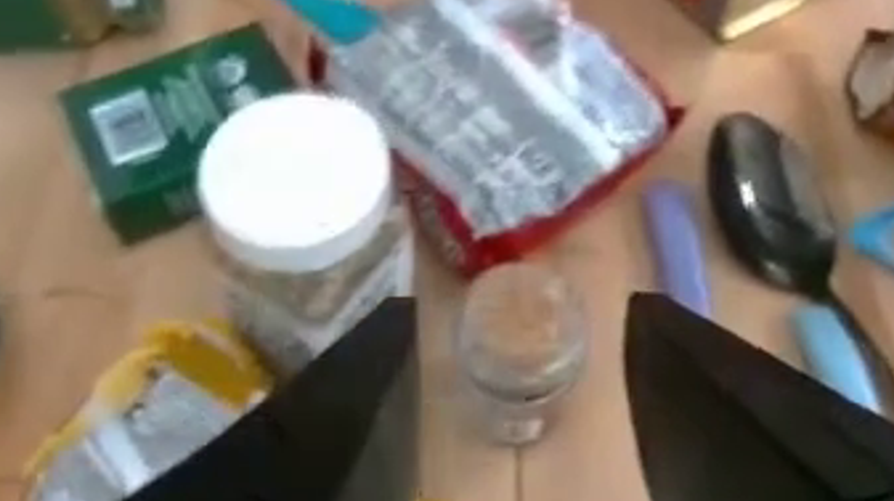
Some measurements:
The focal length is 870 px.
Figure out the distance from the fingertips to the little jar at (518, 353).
12.8 centimeters
